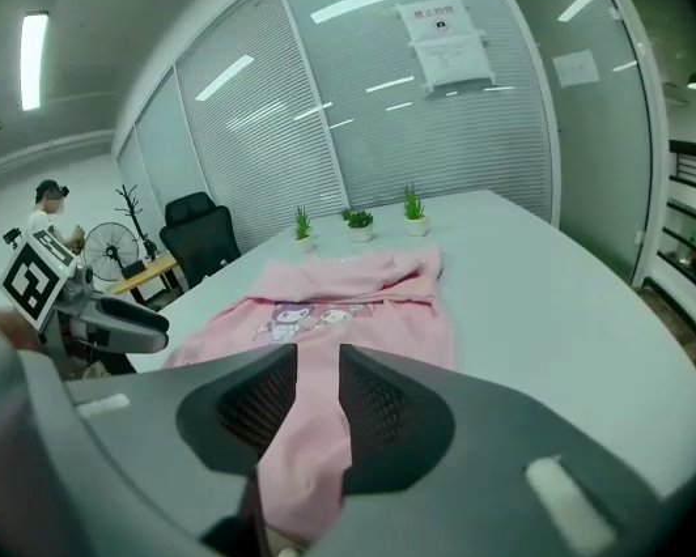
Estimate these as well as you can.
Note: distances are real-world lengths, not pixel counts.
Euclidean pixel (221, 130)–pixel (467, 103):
58 in
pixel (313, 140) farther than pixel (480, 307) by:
25 in
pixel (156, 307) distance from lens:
78 in
